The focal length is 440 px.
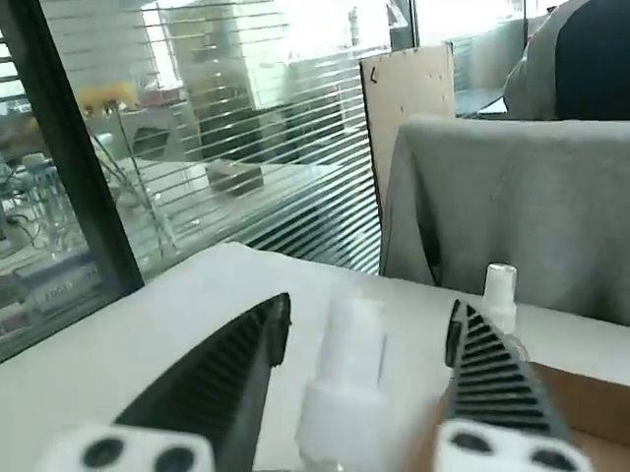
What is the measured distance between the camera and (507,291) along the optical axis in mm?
287

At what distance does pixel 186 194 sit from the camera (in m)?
0.828

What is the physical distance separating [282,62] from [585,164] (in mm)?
728

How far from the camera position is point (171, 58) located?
77.3cm

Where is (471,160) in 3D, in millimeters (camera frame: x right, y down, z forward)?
(154, -79, 466)

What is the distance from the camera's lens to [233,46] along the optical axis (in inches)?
34.14

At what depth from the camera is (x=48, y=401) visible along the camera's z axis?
454mm

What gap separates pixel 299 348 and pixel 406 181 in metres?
0.234

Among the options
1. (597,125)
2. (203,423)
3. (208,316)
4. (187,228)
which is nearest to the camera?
(203,423)

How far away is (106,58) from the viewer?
27.36 inches

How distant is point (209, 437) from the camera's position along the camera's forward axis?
0.260 feet

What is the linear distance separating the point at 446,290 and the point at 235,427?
44.8 cm

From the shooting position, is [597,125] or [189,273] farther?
[189,273]

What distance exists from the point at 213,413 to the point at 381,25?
1.241 m

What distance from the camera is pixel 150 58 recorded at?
0.746 meters

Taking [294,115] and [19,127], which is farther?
[294,115]

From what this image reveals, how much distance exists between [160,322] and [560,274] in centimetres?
45.7

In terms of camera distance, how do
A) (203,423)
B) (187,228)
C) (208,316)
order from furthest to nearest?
(187,228)
(208,316)
(203,423)

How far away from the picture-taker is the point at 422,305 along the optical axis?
19.17 inches

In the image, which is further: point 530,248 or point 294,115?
point 294,115

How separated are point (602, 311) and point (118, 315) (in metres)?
0.563

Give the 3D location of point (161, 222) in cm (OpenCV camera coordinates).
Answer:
(-28.9, -2.5, 79.3)

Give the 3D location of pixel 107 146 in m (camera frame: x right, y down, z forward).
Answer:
(-0.343, -0.144, 0.709)
